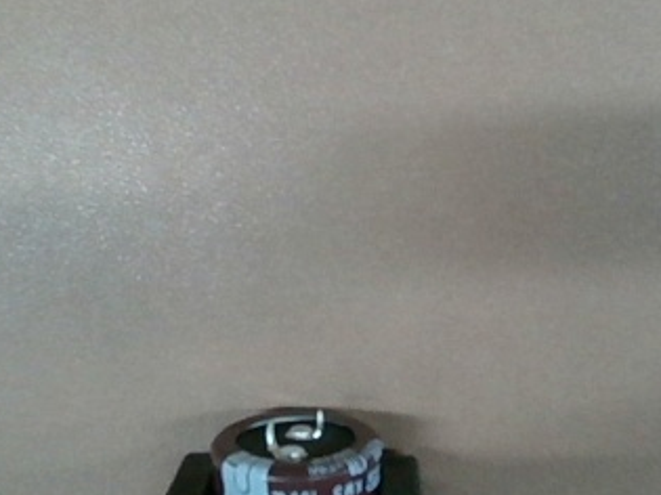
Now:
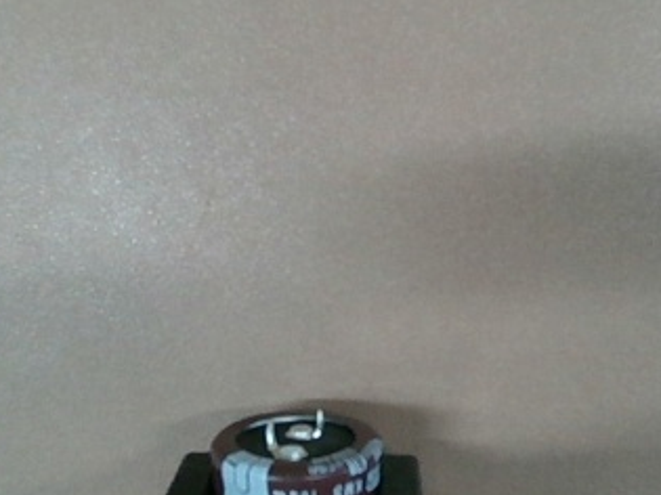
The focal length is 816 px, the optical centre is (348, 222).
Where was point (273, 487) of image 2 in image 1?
moved
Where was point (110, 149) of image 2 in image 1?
[94, 396]
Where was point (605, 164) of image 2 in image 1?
[601, 464]
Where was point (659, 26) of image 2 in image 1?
out of view
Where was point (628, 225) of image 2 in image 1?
out of view
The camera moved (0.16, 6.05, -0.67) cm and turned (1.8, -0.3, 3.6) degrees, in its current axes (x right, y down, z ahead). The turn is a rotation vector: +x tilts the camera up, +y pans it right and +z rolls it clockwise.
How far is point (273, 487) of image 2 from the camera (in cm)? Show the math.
In image 1: it moved, so can't triangulate
Depth by eye ≈ 12.9 cm
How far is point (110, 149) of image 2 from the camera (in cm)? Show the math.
In image 1: (94, 396)
Lens distortion: small
Corrected for the turn = (94, 396) rotated by (-1.8, 0.3, -3.6) degrees = (109, 438)
Shift in y = 438 − 149 = 289 px
Pixels from centre = 438 − 222 = 216 px
Depth = (focal length × move down − pixels from centre × move ahead) / shift = (816 × 6.05 − 216 × (-0.67)) / 289 = (4936.8 − (-144.72)) / 289 = 5081.52 / 289 = 17.6 cm
